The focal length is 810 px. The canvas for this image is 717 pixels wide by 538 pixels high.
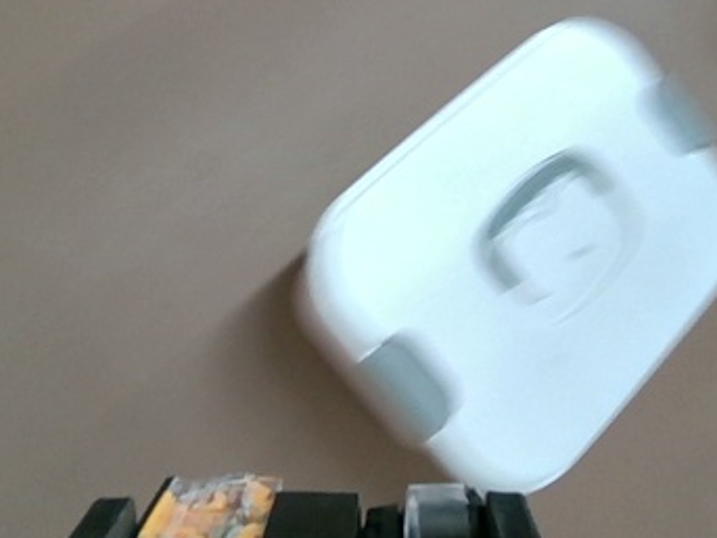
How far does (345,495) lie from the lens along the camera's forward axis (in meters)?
0.165

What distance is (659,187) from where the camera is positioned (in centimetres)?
61.0

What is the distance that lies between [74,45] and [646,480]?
2.047ft

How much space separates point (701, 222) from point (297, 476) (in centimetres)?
36.7

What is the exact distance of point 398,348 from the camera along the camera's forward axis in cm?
51.4

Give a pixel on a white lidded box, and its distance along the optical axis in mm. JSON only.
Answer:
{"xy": [523, 245], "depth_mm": 560}

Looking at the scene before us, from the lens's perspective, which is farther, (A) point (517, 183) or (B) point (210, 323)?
(B) point (210, 323)

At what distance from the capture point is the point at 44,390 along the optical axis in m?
0.586

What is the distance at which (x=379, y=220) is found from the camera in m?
0.525

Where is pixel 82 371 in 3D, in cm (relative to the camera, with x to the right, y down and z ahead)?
(-20.2, 7.4, 59.7)

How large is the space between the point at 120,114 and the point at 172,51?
7.1 centimetres

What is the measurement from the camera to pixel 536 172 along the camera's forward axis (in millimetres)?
574

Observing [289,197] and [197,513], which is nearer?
[197,513]

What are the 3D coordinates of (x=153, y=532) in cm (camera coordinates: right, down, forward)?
(-3.9, 4.9, 15.5)

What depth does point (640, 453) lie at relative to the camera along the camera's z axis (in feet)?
2.461

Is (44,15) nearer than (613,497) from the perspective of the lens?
Yes

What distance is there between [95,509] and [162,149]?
0.523 metres

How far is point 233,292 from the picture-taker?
2.117 ft
